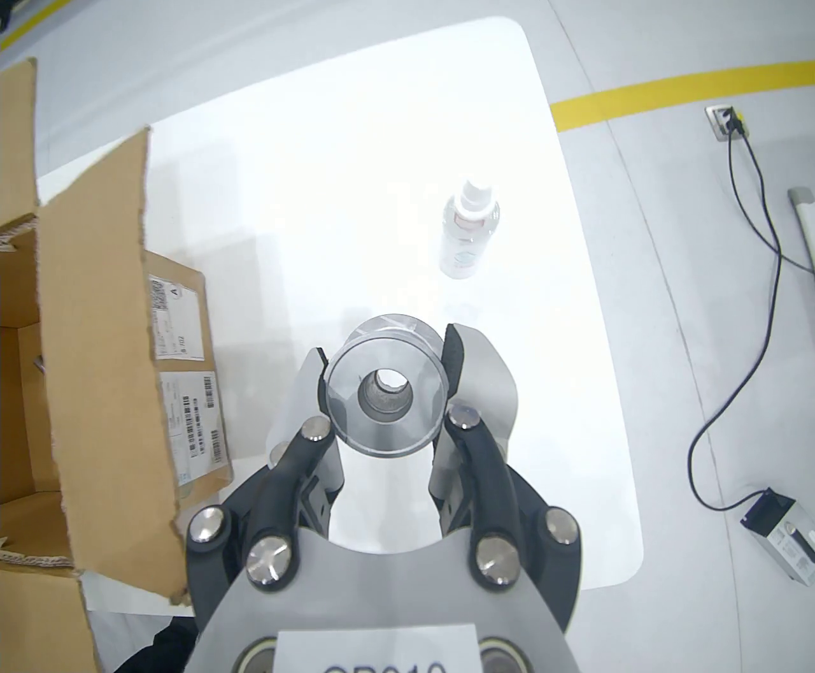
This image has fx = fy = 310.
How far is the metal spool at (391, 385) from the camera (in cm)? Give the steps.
True size ≈ 4.1 cm
Edge pixels: (326, 390), (447, 381)
Size in the image = √((447 - 326)² + (390 - 381)²) = 121 px
Depth = focal length × true size / size in the image = 310 × 4.1 / 121 = 10.5 cm
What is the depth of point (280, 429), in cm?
9.3
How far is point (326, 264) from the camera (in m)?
0.320
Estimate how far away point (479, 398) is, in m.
0.095
